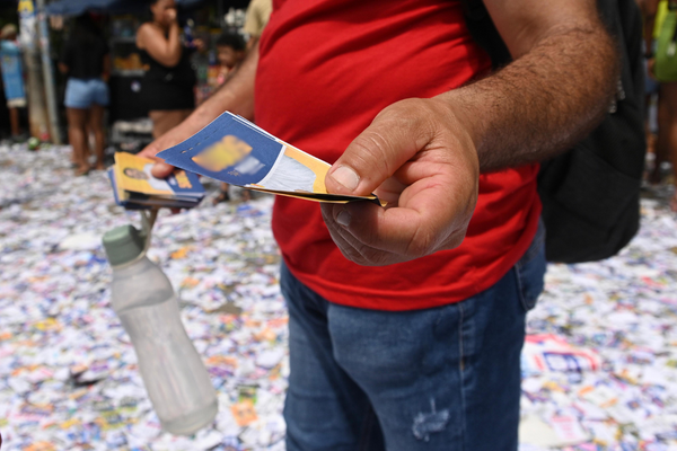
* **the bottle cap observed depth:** 62.2 cm
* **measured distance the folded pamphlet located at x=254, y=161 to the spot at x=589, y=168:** 31.3 cm
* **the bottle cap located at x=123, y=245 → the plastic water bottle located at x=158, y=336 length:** 17.9 cm
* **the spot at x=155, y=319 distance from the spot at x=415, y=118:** 50.2 cm
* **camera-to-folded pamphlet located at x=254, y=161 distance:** 36.9 cm
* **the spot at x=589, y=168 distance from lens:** 54.3 cm
